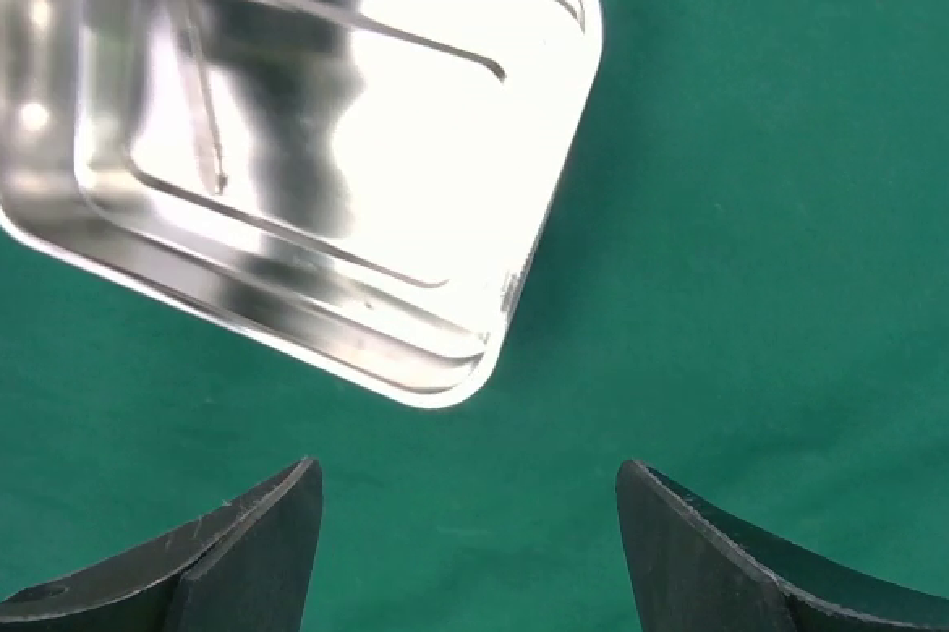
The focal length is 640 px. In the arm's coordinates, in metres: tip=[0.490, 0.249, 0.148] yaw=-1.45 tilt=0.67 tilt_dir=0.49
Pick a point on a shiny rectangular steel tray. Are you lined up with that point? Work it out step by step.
Shiny rectangular steel tray: at (323, 177)
Going straight down, the gripper lands at: (556, 364)
Error right in the image ≈ -0.102 m
Error up in the image ≈ 0.077 m
Image right, in the arm's axes = (cos(yaw), sin(yaw)) = (cos(-1.45), sin(-1.45)) = (0.121, -0.993)
Image up, in the arm's axes = (-sin(yaw), cos(yaw)) = (0.993, 0.121)
Move = error right * image right + error up * image up = -0.102 * (0.121, -0.993) + 0.077 * (0.993, 0.121) = (0.064, 0.111) m
Target = tip + move = (0.490, 0.249) + (0.064, 0.111) = (0.554, 0.360) m
Length of the move = sqrt(0.064^2 + 0.111^2) = 0.128 m
Lined up (within 0.02 m)? 0.128 >= 0.02, so no
